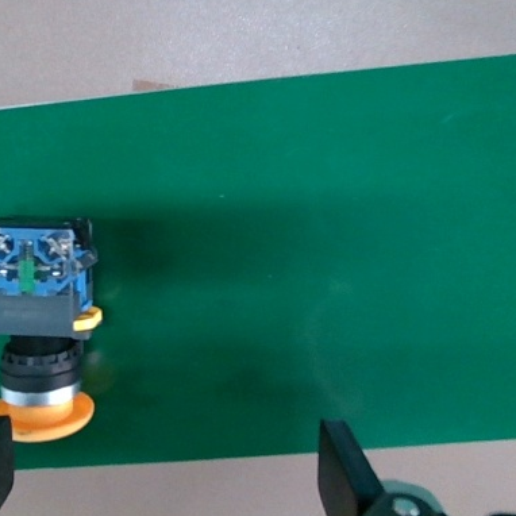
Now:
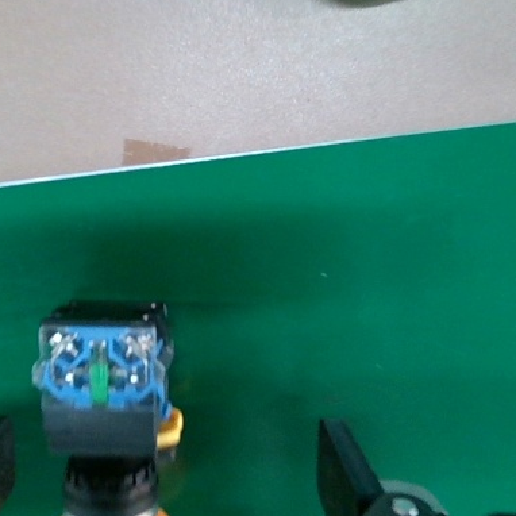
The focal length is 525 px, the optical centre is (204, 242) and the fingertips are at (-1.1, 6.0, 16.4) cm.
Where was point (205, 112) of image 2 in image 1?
[206, 56]
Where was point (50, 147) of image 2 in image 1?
[66, 85]
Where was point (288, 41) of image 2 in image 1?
out of view
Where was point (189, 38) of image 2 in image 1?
out of view
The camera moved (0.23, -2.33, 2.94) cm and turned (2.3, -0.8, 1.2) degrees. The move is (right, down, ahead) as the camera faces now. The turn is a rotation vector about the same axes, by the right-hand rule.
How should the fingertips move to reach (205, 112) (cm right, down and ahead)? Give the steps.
Match in image 1: (206, 56)
Lens distortion: small
Corrected for the turn = (206, 56) rotated by (-2.3, 0.8, -1.2) degrees = (210, 79)
Parallax in y = 79 - 112 = -33 px
Pixels from centre = 79 - 242 = -163 px
Depth = (focal length × move down - pixels from centre × move ahead) / parallax = (525 × (-2.33) - (-163) × 2.94) / (-33) = (-1223.25 - (-479.22)) / (-33) = -744.03 / (-33) = 22.5 cm
Right of the camera = (x - centre x) × depth / focal length = (205 - 204) × 22.5 / 525 = 0.0 cm
Down from the camera = (y - centre y) × depth / focal length = (112 - 242) × 22.5 / 525 = -5.6 cm
From the fingertips = (right, down, depth) - fingertips = (0.0, -5.6, 22.5) - (-1.1, 6.0, 16.4) = (1.1, -11.6, 6.1) cm
Between the fingers? no
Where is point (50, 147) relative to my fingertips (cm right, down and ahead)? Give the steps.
Match in image 1: (66, 85)
Lens distortion: small
Corrected for the turn = (66, 85) rotated by (-2.3, 0.8, -1.2) degrees = (72, 111)
Parallax in y = 111 - 147 = -36 px
Pixels from centre = 111 - 242 = -131 px
Depth = (focal length × move down - pixels from centre × move ahead) / parallax = (525 × (-2.33) - (-131) × 2.94) / (-36) = (-1223.25 - (-385.14)) / (-36) = -838.11 / (-36) = 23.3 cm
Right of the camera = (x - centre x) × depth / focal length = (50 - 204) × 23.3 / 525 = -6.8 cm
Down from the camera = (y - centre y) × depth / focal length = (147 - 242) × 23.3 / 525 = -4.2 cm
From the fingertips = (right, down, depth) - fingertips = (-6.8, -4.2, 23.3) - (-1.1, 6.0, 16.4) = (-5.7, -10.2, 6.9) cm
Between the fingers? no
